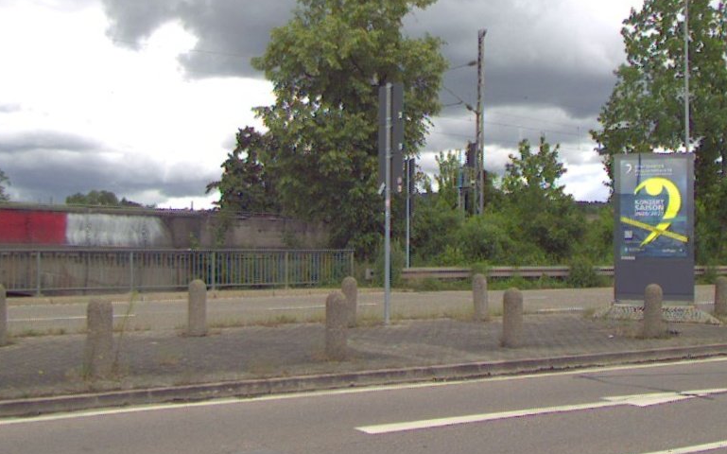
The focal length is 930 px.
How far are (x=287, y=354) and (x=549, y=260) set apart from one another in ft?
70.3

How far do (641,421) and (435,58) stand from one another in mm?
21944

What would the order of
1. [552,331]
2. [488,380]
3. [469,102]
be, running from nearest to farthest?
[488,380] < [552,331] < [469,102]

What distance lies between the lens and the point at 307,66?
26329 millimetres

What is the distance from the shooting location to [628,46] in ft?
128

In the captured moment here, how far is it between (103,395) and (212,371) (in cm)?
134

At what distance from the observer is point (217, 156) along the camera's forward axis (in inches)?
1855

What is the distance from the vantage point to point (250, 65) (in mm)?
29520

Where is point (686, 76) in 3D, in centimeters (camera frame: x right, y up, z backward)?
(1306, 587, -3853)

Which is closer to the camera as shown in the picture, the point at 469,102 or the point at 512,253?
the point at 512,253

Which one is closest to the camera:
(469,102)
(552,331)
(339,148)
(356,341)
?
(356,341)

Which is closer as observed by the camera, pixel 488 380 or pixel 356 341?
pixel 488 380

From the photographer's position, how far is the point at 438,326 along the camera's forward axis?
1381cm

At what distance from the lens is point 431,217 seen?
31.3 meters

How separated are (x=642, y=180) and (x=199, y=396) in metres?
11.4

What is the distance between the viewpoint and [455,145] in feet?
170

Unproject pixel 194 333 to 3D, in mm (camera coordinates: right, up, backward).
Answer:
(-2303, -1386, -12467)

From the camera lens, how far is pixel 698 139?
131ft

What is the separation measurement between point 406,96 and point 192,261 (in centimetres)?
909

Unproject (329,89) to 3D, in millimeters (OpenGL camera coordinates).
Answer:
(-1050, 4021, -28261)

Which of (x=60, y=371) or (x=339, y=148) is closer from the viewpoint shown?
(x=60, y=371)

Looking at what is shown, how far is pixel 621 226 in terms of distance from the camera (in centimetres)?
1752

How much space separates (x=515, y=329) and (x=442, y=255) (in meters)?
15.8
